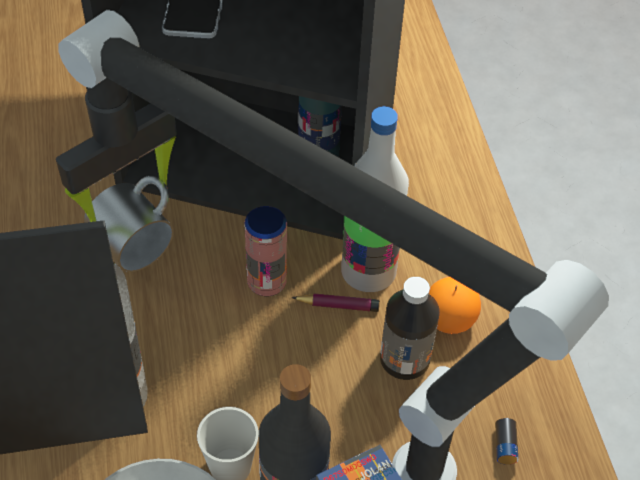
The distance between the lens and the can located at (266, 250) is 1.4 metres.
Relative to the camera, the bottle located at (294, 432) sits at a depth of 1.1 metres.
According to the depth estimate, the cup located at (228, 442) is 1.3 metres from the camera.
